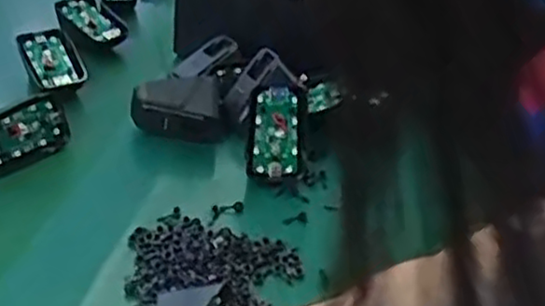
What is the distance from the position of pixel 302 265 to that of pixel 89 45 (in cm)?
35.1

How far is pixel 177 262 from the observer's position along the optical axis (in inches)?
17.24

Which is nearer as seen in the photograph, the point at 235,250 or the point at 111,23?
the point at 235,250

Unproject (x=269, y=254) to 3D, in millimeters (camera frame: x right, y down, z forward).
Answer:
(-2, 64, 455)

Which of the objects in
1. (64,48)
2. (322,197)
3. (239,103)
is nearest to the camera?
(322,197)

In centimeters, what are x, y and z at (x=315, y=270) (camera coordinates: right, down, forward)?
(2.7, 7.4, 45.0)

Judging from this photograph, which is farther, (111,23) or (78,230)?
(111,23)

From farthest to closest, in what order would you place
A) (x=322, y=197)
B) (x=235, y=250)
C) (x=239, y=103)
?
(x=239, y=103), (x=322, y=197), (x=235, y=250)

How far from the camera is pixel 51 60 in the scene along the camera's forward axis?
0.61m

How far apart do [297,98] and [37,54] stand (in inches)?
9.53

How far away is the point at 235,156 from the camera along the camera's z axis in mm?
558

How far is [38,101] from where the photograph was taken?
1.727 ft

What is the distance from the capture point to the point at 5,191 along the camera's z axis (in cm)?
50.1

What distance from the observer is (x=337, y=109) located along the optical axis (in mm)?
559

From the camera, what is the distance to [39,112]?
52.8 centimetres

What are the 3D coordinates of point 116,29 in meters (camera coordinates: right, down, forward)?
(-0.148, -0.117, 0.672)

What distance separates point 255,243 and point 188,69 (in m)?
0.20

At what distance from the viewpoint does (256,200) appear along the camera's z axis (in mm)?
500

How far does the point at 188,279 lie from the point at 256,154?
121mm

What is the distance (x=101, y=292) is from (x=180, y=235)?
6.3 centimetres

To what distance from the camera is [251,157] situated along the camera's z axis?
1.688 feet

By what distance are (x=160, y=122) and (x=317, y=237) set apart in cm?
15.6
